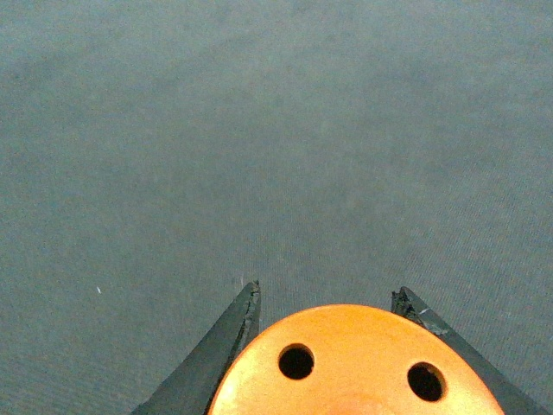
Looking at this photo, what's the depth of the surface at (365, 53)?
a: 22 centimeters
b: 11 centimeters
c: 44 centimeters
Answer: c
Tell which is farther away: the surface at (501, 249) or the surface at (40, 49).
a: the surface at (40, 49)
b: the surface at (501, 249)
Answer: a
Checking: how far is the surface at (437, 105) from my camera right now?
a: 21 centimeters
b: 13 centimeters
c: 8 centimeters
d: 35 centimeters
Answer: d
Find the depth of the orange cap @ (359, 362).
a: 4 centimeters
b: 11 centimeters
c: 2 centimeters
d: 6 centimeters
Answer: d
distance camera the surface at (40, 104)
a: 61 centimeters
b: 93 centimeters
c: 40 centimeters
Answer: c
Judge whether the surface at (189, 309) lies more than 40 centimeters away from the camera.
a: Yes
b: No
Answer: b
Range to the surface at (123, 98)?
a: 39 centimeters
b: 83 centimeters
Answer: a
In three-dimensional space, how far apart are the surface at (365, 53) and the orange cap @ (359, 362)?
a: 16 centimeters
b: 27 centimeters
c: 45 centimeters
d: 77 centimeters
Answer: c
